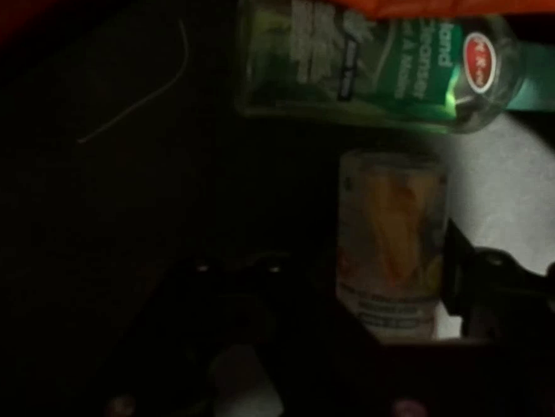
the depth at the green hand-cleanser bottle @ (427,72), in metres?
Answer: 0.133
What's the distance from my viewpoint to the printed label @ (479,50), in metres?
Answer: 0.137
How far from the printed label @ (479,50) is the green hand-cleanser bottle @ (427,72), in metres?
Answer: 0.018
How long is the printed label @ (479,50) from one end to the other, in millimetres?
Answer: 18
